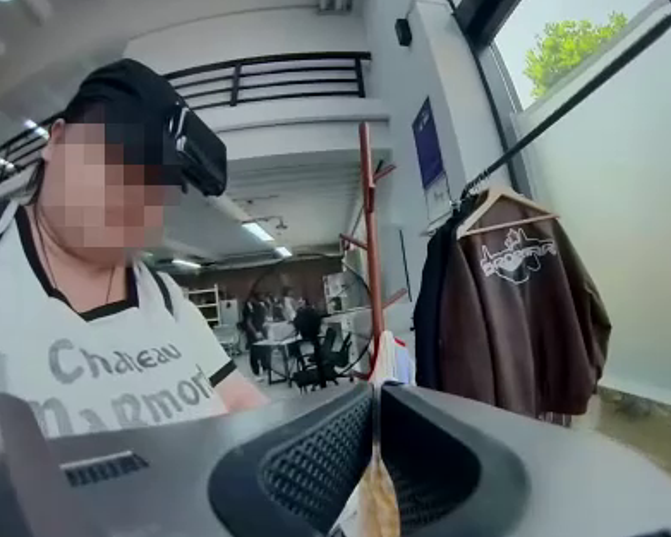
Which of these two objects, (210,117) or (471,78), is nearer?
(471,78)

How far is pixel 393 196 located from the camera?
2.185m

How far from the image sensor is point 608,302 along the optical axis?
62.5cm

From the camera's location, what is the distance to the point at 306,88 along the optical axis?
7.763ft

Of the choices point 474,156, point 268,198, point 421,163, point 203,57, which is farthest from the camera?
point 268,198

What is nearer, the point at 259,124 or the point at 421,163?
the point at 421,163

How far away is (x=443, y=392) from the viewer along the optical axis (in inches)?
25.63

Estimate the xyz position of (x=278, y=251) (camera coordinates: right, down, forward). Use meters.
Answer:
(-1.069, -0.315, 4.905)

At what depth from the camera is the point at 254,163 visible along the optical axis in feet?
7.214

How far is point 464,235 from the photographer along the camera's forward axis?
2.197 feet

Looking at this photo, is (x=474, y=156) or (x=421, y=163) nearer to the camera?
(x=474, y=156)

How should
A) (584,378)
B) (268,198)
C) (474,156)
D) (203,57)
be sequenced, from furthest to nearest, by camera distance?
(268,198), (203,57), (474,156), (584,378)

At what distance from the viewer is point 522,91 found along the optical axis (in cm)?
89.1

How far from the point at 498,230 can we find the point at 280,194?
11.351ft

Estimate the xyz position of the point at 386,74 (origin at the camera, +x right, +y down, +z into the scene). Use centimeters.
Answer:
(39.0, -166.9, 186.2)

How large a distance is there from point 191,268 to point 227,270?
77.8 centimetres

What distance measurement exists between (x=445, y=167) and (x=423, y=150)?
0.301 m

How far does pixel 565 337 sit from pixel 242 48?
3.883 meters

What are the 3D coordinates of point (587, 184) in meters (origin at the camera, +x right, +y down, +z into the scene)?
(0.921, -0.307, 0.656)

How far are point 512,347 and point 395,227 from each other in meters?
1.649

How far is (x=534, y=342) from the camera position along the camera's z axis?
66.0cm

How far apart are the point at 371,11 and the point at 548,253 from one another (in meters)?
3.059

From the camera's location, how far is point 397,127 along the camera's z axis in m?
1.810
